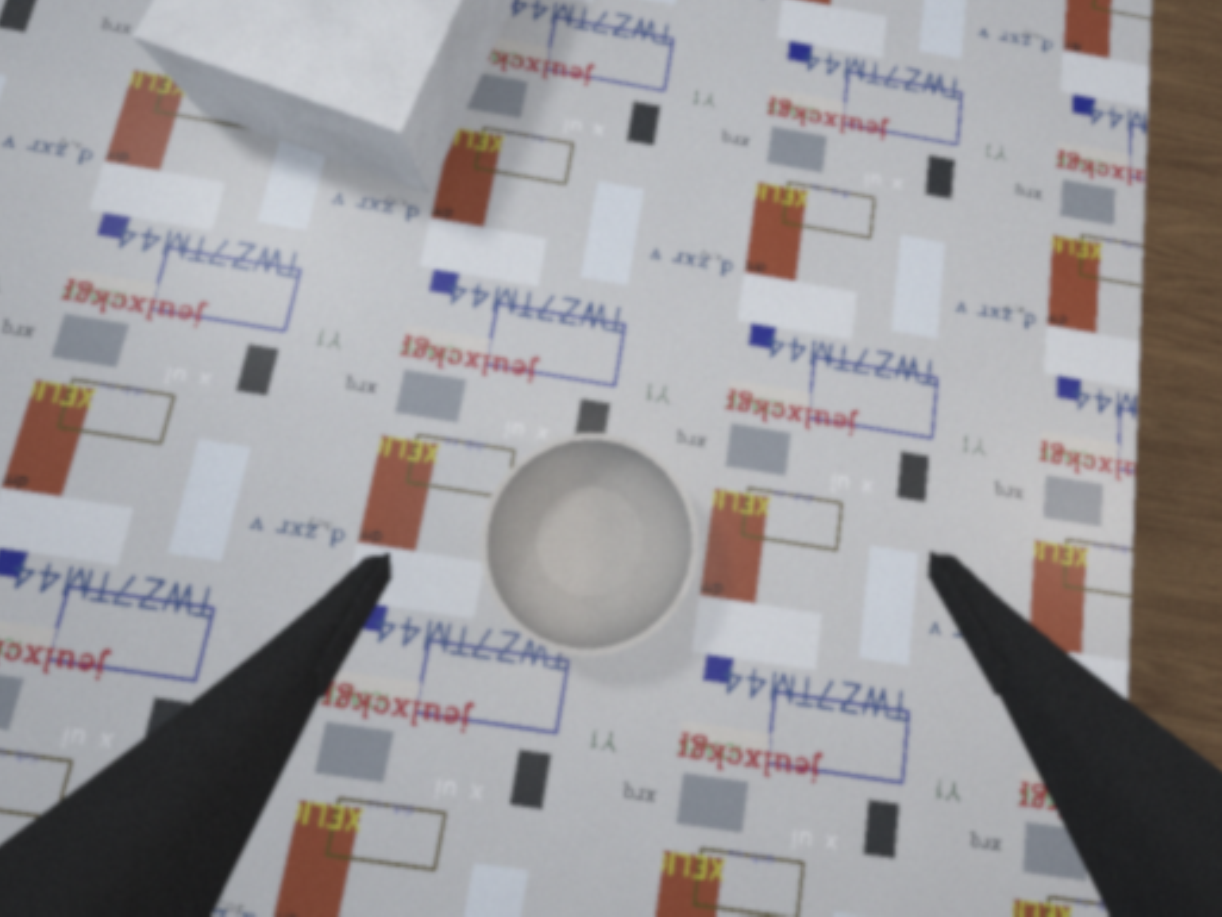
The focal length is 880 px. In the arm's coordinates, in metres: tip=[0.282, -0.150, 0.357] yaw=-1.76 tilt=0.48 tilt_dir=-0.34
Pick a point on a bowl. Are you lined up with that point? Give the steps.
Bowl: pixel (589, 544)
Spot straight below the gripper: (609, 542)
Gap right in the picture ≈ -0.010 m
Gap up in the picture ≈ -0.001 m
Picture right, in the arm's axes = (cos(yaw), sin(yaw)) = (cos(-1.76), sin(-1.76)) = (-0.188, -0.982)
Picture up, in the arm's axes = (-sin(yaw), cos(yaw)) = (0.982, -0.188)
Move = gap right × picture right + gap up × picture up = -0.010 × (-0.188, -0.982) + (-0.001) × (0.982, -0.188) = (0.001, 0.010) m
New position = tip + move = (0.282, -0.150) + (0.001, 0.010) = (0.283, -0.140) m
Distance to move = √(0.001² + 0.010²) = 0.010 m
Lined up (within 0.02 m)? 0.010 < 0.02, so yes
